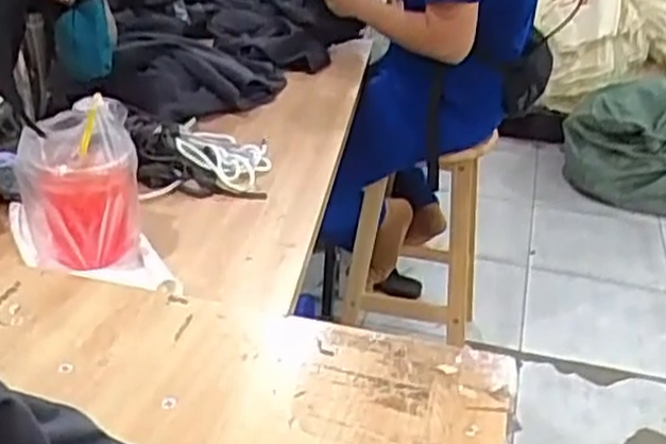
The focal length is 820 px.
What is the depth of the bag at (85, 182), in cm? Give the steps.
Endpoints: (83, 97), (83, 270)
Real size ≈ 19.9 cm
Apparent size = 270 - 97 = 173 px
Distance from the camera = focal length × real size / apparent size = 820 × 19.9 / 173 = 94.3 cm
